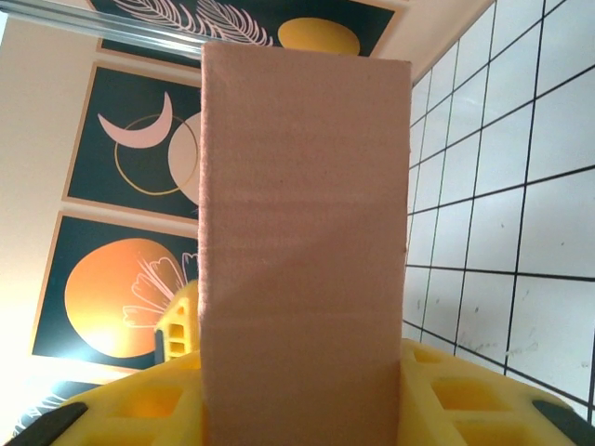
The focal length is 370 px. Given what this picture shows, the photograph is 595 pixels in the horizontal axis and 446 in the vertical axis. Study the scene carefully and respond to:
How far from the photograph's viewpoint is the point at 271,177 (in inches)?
2.73

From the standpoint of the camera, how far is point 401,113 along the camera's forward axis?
7.3 cm

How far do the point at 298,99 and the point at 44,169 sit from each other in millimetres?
931

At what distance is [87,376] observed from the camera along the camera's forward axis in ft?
2.546

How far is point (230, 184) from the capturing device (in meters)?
0.068

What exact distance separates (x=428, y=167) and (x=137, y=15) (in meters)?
0.703

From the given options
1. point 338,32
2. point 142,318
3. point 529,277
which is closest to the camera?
point 529,277

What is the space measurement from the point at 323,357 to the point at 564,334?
1.152 ft

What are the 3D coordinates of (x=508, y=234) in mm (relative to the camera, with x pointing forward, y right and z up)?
(422, 244, -9)

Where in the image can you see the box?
[301, 233]

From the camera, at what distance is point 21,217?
2.605 feet

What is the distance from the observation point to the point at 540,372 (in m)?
0.341

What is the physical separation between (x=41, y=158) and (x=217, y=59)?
93.3 centimetres

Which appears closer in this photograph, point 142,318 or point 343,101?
point 343,101

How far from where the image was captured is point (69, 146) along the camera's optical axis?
81.4cm

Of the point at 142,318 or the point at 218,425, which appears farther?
the point at 142,318

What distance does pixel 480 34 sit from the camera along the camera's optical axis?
22.10 inches

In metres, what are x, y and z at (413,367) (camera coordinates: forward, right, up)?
(0.074, 0.024, -0.029)
